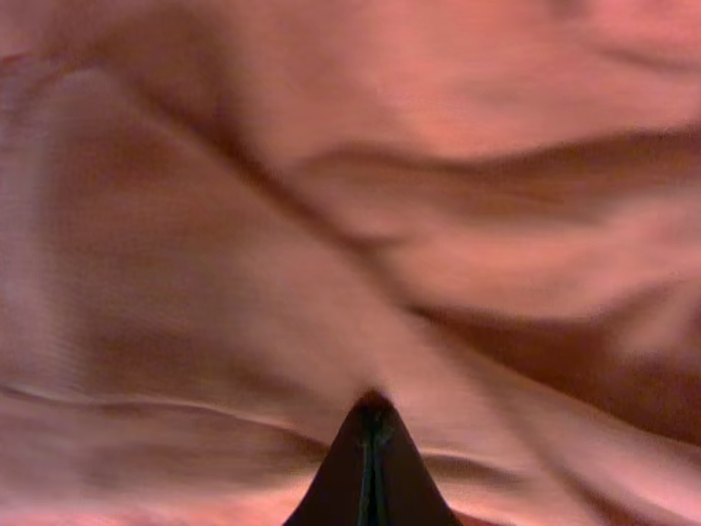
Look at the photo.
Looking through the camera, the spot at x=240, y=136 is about 4.1 in away.
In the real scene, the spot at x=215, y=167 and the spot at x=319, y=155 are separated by 0.9 in, point to point.
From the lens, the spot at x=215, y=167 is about 4.1 in away.
